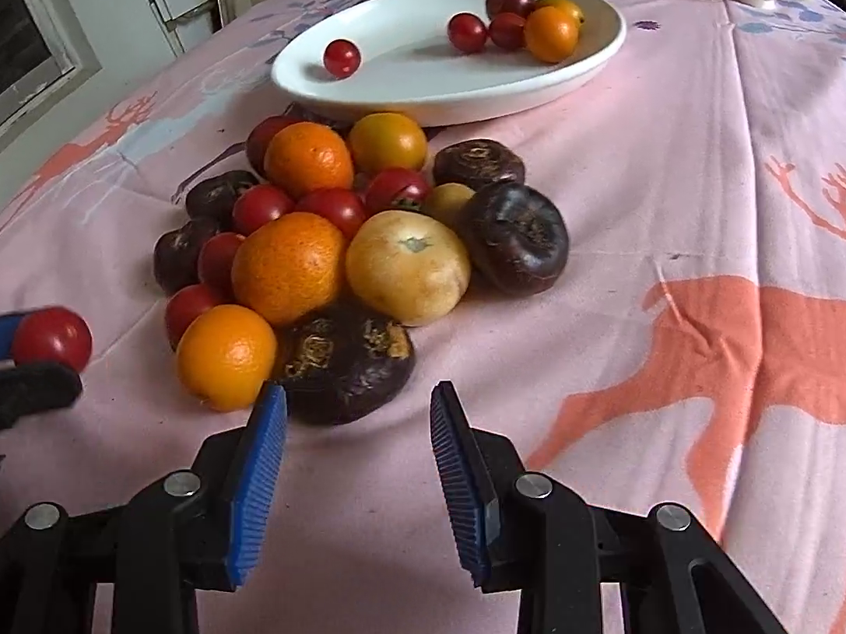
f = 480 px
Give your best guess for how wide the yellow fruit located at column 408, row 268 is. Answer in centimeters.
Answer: 4.2cm
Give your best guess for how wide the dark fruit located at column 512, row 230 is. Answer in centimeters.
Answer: 4.1cm
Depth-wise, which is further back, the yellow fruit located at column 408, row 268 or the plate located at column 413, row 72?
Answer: The plate
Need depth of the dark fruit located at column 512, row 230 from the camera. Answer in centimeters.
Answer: 15.5cm
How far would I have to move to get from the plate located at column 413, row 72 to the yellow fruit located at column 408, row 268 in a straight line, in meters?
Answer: 0.220m
